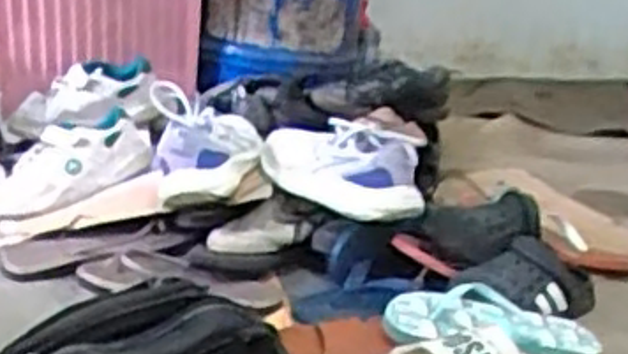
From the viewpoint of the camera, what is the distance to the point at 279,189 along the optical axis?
1.315 metres

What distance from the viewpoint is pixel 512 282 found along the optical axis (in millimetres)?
1190

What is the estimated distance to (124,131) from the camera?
1518 mm

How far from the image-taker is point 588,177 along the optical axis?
1800 mm

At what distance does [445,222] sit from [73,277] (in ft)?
1.530

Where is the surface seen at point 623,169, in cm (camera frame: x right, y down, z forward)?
(56.9, -1.2, 183.9)

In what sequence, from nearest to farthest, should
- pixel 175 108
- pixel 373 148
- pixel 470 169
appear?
pixel 373 148
pixel 175 108
pixel 470 169

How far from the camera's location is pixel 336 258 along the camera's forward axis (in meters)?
1.276

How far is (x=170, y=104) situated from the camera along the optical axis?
1.445 meters

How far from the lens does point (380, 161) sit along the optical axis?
1208 mm

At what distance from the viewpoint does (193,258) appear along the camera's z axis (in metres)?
1.289

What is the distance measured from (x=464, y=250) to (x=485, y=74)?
3.423ft

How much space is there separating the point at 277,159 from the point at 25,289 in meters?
0.351

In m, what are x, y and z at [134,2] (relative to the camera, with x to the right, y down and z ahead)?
(-0.324, -0.317, 1.844)

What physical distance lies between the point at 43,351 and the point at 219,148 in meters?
0.577

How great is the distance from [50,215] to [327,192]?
0.402 m

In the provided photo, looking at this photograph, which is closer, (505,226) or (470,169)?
(505,226)

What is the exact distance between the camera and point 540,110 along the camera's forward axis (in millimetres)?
2176

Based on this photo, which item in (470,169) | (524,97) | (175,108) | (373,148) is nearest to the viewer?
(373,148)

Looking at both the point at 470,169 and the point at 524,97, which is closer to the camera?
the point at 470,169

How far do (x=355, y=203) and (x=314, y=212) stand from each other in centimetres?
6.6

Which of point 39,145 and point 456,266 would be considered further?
point 39,145

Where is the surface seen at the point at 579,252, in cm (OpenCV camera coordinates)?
(38.3, 11.0, 145.3)
